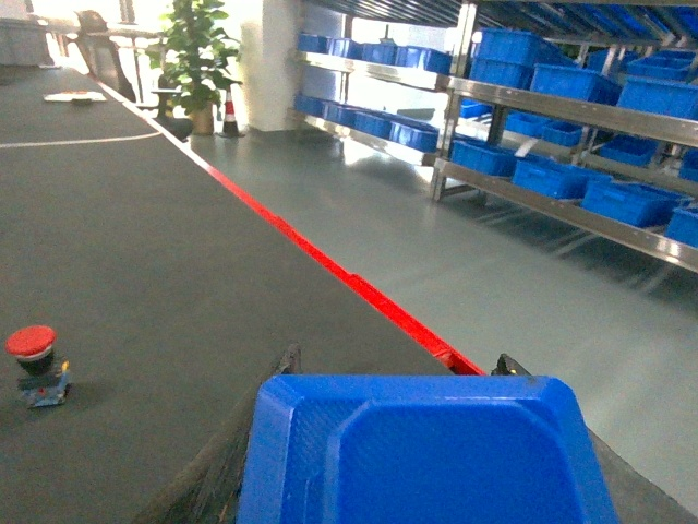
Looking at the red-capped push button at x=36, y=366 and the dark conveyor belt at x=164, y=250, the camera sits closer to the red-capped push button.
The Euclidean distance from the dark conveyor belt at x=164, y=250 to the red-capped push button at x=36, y=366 measures 36.8 centimeters.
The image puts the point at x=44, y=472 at a depth of 38.0 centimeters.
The point at x=340, y=343 appears at a camera distance of 57.8 centimeters.
Measured from the camera, the point at x=201, y=163 is 117.4 centimeters away.
The actual distance between the point at x=479, y=408 and the point at x=204, y=221 is close to 88.5 centimeters.
The camera depth at the point at x=542, y=382 is 7.1 centimeters.
Measured from the camera, the farther of the point at x=204, y=221 and the point at x=524, y=403 is the point at x=204, y=221.
